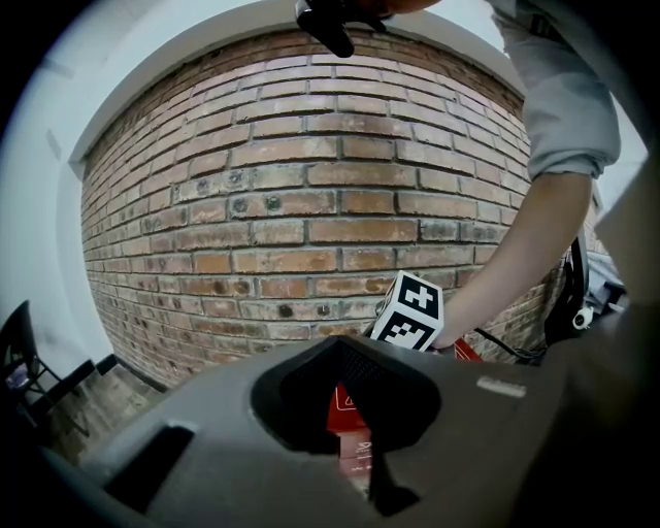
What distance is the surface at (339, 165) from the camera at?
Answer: Approximately 28.7 centimeters.
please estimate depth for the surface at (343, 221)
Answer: Estimated at 31.0 centimeters.
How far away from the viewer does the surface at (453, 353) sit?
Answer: The camera is 18.5 centimeters from the surface at (453, 353).
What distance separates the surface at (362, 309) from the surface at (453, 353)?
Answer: They're about 20.3 centimeters apart.
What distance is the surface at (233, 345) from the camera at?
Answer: Around 36.3 centimeters.
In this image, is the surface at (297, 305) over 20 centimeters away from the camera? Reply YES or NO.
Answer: YES.
